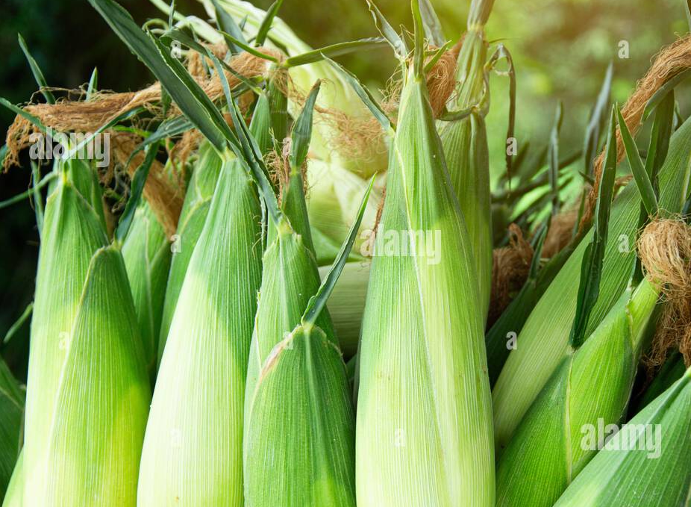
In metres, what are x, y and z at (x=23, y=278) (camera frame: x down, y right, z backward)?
(0.07, -0.91, -2.25)

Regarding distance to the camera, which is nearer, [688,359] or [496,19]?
[688,359]

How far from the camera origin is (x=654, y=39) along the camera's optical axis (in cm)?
388

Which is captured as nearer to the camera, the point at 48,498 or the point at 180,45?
the point at 48,498

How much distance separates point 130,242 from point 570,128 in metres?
3.72

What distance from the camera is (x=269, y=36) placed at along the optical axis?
908 mm

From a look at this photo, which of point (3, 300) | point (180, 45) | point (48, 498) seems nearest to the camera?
point (48, 498)

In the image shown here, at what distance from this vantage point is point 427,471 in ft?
1.48

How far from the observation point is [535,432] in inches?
19.6

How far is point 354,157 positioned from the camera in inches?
29.1

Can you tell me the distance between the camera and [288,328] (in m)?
0.51

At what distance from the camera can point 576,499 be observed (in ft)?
1.47

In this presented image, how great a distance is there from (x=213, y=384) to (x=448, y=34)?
2.15m

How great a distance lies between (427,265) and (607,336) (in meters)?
0.13

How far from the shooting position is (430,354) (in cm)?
46

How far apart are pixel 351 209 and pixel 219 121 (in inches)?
11.1

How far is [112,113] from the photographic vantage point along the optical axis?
0.66 m

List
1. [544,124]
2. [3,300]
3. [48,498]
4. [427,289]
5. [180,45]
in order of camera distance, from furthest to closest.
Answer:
[544,124] → [3,300] → [180,45] → [48,498] → [427,289]

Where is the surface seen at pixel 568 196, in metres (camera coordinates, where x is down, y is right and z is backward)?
(-0.08, 0.30, -1.00)

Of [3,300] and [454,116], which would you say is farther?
[3,300]

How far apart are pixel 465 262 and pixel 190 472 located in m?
0.24

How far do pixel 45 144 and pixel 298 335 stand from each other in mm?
331

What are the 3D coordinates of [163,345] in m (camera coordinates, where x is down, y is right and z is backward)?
(0.08, -0.16, -0.67)
